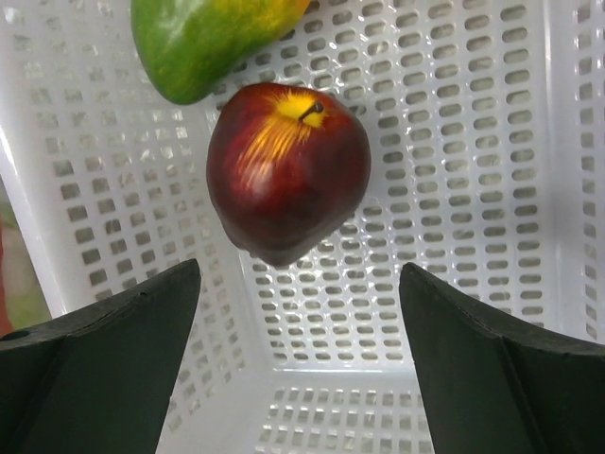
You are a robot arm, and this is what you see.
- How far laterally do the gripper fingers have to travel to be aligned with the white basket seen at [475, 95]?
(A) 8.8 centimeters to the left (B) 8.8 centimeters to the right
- B
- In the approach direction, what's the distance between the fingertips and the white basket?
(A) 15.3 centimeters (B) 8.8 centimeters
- B
